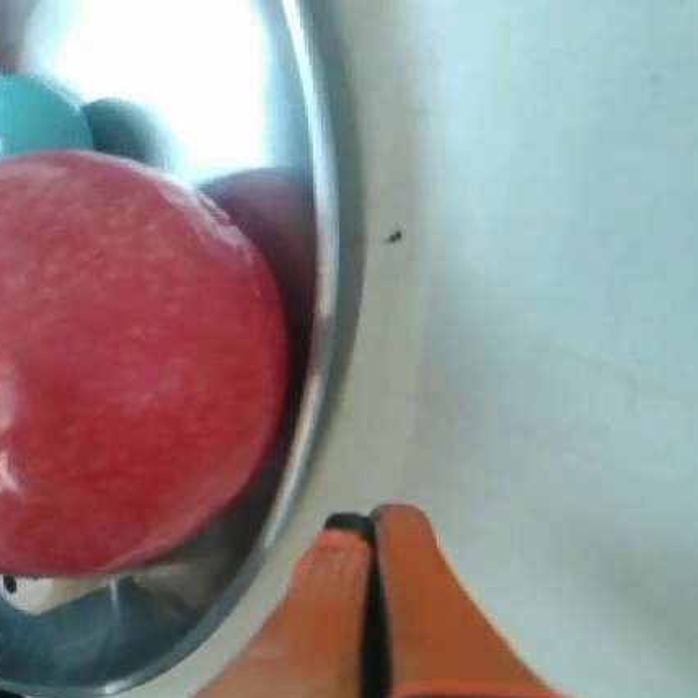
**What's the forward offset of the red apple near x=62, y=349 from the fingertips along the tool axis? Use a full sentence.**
The red apple near x=62, y=349 lies ahead of the gripper tips, along the gripper axis, by 1.1 centimetres.

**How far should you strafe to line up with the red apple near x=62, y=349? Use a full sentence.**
The left/right gap between the gripper fingers and the red apple near x=62, y=349 measures 4.6 centimetres left.

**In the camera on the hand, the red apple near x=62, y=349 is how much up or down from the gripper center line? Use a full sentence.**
From the hand camera's perspective, the red apple near x=62, y=349 is offset from the gripper centerline by 3.1 centimetres up.

